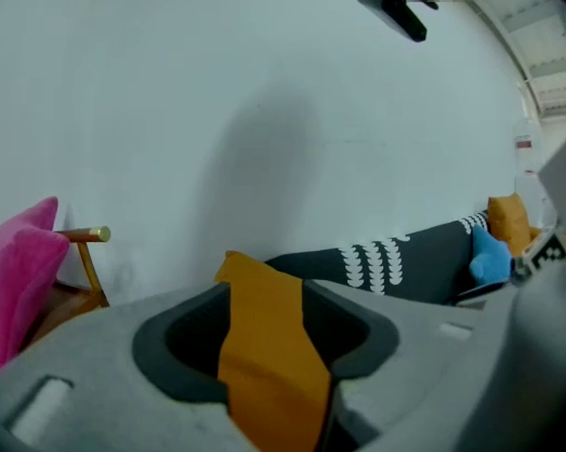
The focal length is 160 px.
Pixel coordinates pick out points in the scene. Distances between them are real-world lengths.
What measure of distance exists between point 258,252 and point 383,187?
38.7 cm

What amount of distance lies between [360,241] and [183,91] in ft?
2.008

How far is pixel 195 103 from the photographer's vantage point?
289mm

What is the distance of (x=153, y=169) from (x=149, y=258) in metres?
0.245

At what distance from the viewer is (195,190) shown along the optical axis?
34.7 cm

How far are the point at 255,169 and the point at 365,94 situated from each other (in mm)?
370

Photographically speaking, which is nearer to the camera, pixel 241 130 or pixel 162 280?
pixel 241 130

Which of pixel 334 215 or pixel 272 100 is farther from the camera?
pixel 334 215

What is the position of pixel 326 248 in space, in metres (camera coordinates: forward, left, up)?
(0.433, -0.115, -0.060)

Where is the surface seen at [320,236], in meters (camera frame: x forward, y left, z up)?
(0.423, -0.098, -0.027)

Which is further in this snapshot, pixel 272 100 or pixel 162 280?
pixel 162 280

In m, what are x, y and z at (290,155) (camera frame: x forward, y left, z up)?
(0.360, -0.019, 0.166)

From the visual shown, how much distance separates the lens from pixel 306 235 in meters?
0.416

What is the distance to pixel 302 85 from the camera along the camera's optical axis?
0.317m

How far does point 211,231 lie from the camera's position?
377mm

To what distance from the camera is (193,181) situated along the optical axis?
0.340 m

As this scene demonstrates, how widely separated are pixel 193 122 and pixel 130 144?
18.3 centimetres

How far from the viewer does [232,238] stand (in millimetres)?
389

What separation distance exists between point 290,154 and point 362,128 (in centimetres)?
21.2

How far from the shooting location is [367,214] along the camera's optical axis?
431 millimetres

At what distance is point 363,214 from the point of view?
0.429m
